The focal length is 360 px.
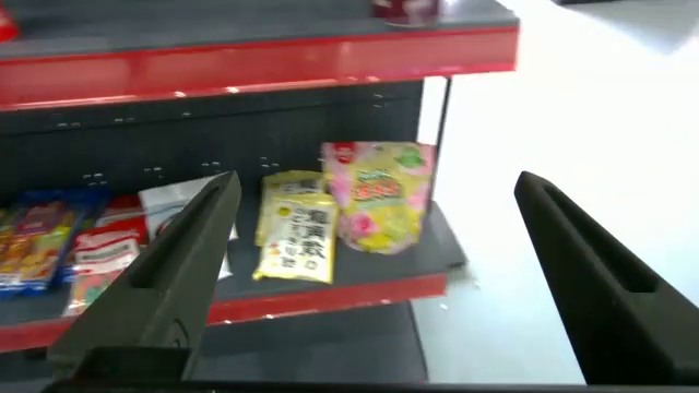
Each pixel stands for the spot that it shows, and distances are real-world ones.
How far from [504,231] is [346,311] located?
70.5cm

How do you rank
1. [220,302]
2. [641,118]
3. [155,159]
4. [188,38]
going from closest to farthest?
[188,38], [220,302], [155,159], [641,118]

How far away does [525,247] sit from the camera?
130.7 cm

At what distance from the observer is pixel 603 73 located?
81.29 inches

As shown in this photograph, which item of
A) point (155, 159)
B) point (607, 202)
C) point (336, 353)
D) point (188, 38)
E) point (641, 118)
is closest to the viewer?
point (188, 38)

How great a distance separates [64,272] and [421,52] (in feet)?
2.306

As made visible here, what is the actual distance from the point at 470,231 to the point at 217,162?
0.951 metres

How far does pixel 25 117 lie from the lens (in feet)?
2.079

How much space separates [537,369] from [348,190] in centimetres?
85.8

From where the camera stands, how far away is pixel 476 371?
1.014 meters

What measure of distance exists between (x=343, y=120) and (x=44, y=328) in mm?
632

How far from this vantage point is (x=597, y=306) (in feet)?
0.273

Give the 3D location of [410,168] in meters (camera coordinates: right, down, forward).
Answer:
(0.094, -0.046, 0.564)

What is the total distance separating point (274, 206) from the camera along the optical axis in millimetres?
708

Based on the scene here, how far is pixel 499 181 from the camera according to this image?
59.98 inches

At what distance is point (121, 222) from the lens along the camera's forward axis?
0.672 m

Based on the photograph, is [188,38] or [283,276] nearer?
[188,38]

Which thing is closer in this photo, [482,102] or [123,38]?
[123,38]

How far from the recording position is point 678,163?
1647 mm

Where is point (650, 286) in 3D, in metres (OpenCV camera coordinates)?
(0.066, 0.019, 0.079)

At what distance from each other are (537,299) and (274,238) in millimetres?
946

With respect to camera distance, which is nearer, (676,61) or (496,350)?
(496,350)

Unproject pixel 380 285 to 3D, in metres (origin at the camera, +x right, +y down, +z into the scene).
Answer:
(0.053, 0.152, 0.624)
